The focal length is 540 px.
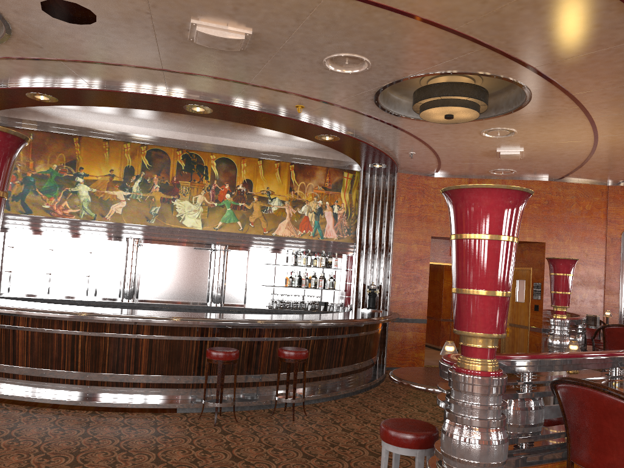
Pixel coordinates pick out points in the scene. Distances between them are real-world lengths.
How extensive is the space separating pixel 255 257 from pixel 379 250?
224 centimetres

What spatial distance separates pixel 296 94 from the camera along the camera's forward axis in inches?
237

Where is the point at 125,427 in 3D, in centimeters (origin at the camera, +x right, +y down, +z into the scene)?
(-182, 182, 528)

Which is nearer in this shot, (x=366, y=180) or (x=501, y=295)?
(x=501, y=295)

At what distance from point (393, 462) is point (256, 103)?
177 inches

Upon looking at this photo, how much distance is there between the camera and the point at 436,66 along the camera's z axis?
4991 millimetres

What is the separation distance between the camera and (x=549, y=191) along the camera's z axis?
9657mm

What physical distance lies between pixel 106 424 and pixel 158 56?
11.9 feet

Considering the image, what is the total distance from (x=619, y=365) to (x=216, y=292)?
22.3ft

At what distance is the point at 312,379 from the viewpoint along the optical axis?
6.97 meters

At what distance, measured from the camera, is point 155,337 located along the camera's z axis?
599cm

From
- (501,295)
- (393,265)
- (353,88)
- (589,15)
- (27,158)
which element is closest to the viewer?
(501,295)

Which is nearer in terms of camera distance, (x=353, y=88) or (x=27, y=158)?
(x=353, y=88)

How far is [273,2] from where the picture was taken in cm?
401

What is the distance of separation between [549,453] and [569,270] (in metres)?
4.43

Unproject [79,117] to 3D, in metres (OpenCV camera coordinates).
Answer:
(-3.65, -1.94, 8.48)

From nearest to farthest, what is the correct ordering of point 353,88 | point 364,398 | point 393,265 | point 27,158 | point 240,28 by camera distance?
point 240,28, point 353,88, point 364,398, point 27,158, point 393,265

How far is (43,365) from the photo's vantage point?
5.95 metres

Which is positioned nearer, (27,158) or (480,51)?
(480,51)

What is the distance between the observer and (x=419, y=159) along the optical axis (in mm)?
8914

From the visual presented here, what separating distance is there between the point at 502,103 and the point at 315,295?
16.1 ft

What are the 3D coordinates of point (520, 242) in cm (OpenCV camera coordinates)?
(389, 2, 1007)

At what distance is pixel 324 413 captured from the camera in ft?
20.7
